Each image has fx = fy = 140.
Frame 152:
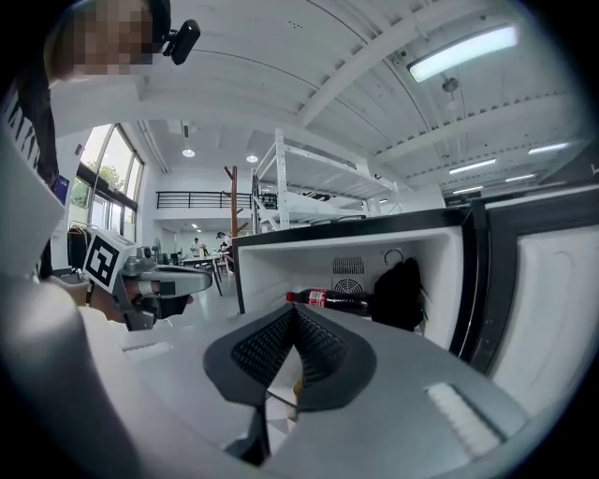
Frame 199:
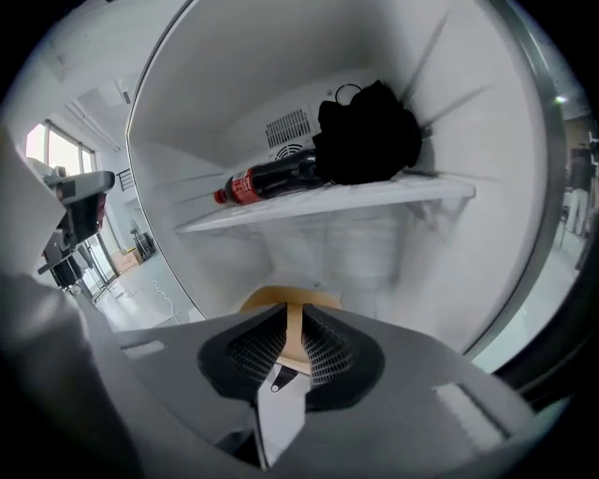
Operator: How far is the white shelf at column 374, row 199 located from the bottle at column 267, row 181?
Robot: 172mm
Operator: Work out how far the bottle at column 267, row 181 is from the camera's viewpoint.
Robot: 205mm
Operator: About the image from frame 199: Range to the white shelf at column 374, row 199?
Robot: 74mm
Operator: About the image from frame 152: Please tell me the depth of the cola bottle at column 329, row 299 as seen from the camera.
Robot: 333mm
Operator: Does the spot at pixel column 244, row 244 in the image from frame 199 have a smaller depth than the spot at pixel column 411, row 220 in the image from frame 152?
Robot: no
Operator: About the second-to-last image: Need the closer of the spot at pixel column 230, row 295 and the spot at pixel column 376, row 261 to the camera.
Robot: the spot at pixel column 376, row 261
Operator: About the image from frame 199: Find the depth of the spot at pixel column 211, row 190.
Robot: 276mm
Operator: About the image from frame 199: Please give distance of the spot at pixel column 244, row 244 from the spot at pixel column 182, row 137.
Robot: 278mm
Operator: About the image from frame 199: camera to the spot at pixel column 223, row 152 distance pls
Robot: 284mm
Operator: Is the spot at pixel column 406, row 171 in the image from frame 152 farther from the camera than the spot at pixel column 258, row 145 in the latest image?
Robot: yes
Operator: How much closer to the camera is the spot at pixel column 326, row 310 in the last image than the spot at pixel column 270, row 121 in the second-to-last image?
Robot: 1293mm
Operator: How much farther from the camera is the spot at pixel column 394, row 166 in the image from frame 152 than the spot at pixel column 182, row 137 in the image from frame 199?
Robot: 2664mm
